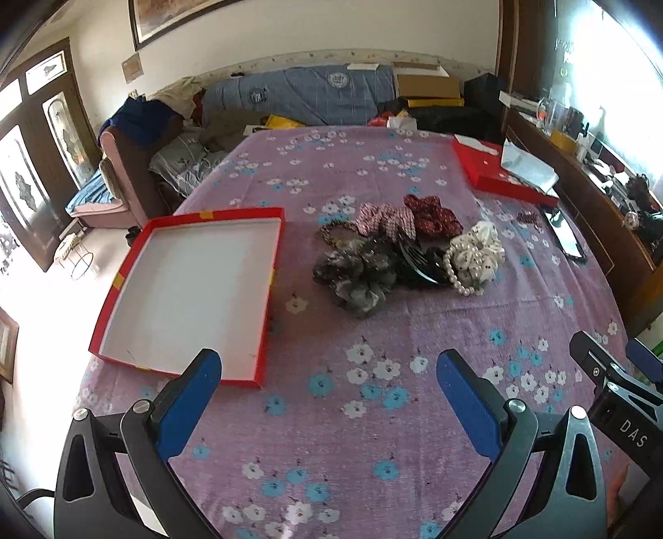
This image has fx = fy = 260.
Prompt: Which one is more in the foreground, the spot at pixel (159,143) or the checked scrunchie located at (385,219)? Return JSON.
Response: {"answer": "checked scrunchie located at (385,219)"}

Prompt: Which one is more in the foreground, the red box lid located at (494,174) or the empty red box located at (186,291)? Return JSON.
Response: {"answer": "empty red box"}

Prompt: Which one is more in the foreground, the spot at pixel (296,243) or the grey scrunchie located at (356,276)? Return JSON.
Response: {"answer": "grey scrunchie located at (356,276)"}

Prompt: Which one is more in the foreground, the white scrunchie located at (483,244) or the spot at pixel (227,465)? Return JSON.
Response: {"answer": "spot at pixel (227,465)"}

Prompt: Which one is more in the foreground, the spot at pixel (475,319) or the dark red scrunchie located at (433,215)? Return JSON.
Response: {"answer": "spot at pixel (475,319)"}

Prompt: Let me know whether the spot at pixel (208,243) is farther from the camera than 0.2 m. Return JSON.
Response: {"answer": true}

